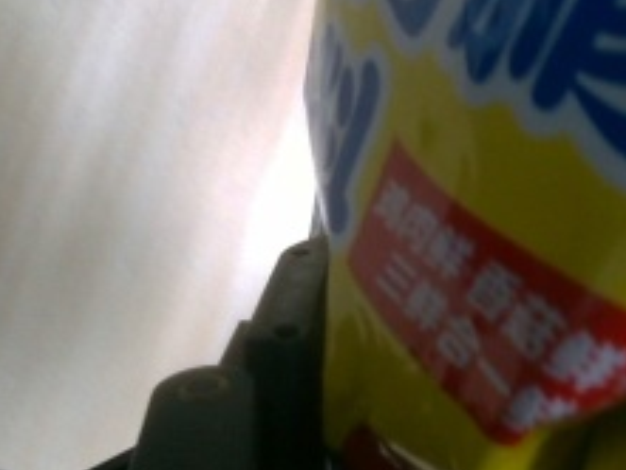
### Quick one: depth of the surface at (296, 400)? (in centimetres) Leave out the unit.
8.1

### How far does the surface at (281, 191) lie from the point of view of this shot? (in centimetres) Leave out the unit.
24.1

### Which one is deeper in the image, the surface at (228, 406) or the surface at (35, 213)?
surface at (35, 213)

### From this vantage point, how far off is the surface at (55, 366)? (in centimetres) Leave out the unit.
18.2

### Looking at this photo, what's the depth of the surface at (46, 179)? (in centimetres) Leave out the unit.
16.9

